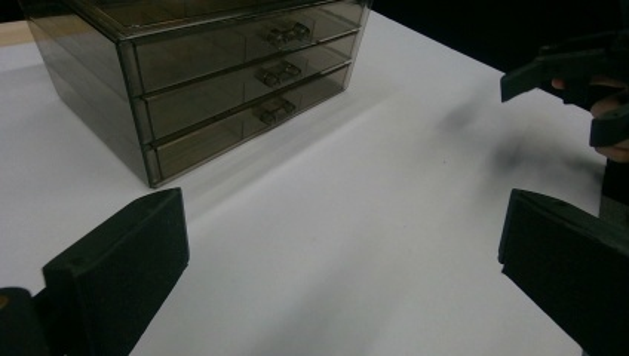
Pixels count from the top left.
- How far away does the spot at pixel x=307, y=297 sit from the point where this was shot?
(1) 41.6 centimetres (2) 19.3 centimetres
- (2)
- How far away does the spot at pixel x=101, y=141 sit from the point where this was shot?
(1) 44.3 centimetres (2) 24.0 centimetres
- (2)
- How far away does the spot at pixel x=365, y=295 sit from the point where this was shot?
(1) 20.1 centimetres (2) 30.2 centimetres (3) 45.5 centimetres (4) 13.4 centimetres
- (1)
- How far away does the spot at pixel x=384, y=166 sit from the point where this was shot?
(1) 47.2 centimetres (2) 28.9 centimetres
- (2)
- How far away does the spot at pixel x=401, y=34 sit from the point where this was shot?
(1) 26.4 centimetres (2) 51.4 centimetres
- (2)
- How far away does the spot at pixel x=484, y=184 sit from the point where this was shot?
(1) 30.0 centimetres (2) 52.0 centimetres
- (1)
